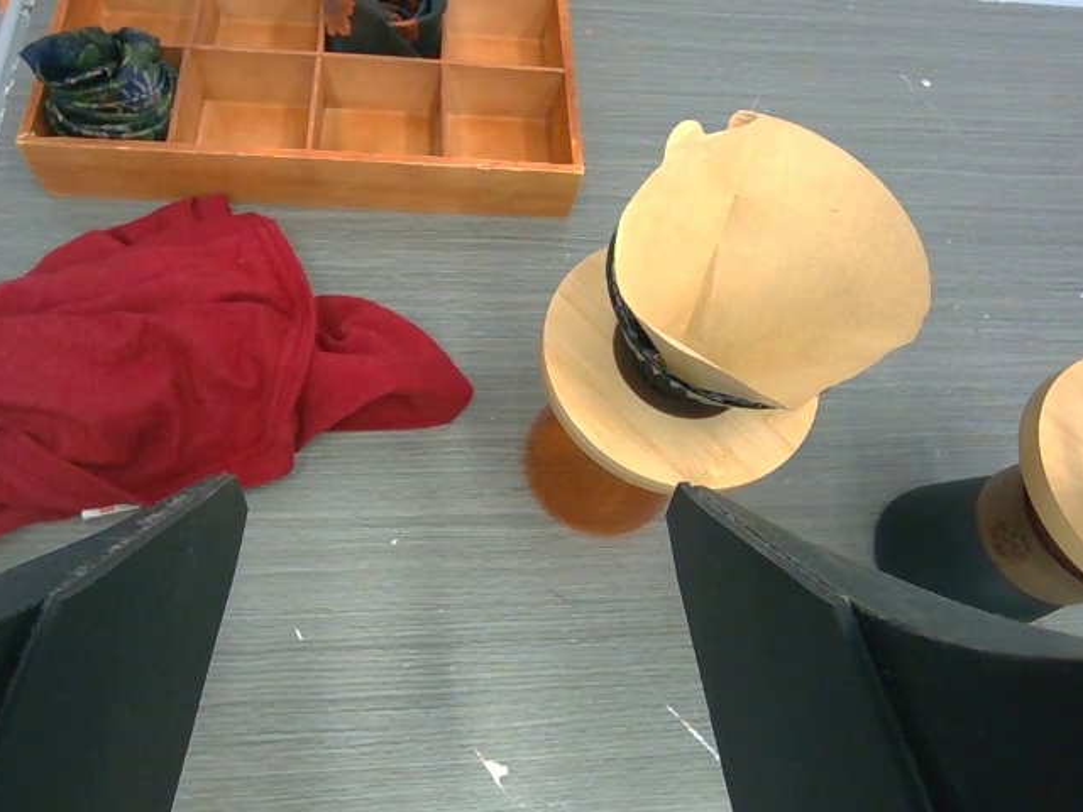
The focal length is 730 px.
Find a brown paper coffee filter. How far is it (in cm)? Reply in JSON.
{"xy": [770, 257], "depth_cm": 28.1}
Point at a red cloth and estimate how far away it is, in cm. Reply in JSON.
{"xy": [142, 371], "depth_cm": 37.9}
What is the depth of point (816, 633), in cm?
8.8
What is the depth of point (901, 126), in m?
0.576
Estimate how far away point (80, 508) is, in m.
0.363
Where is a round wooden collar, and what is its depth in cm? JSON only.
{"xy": [660, 444], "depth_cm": 29.1}
